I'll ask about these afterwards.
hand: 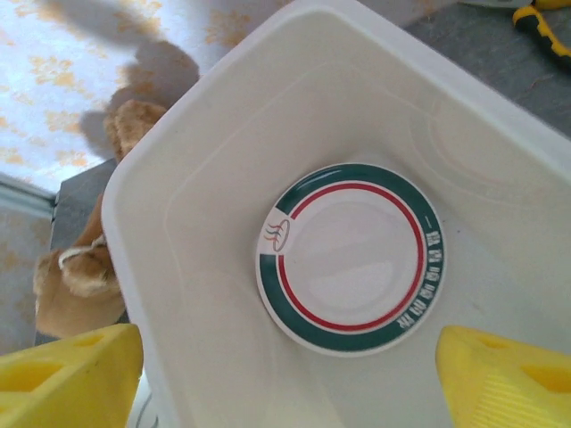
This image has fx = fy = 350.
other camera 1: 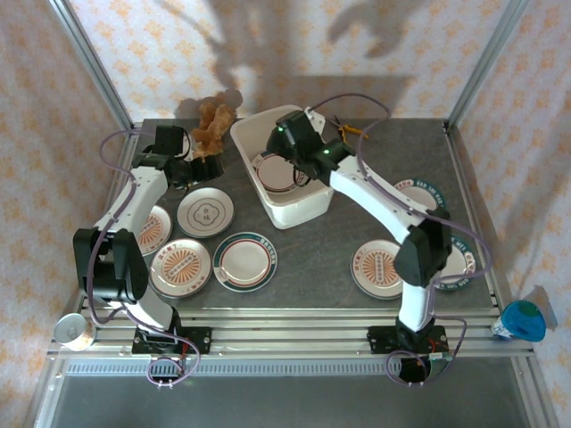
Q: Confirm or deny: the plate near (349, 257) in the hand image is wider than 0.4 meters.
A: No
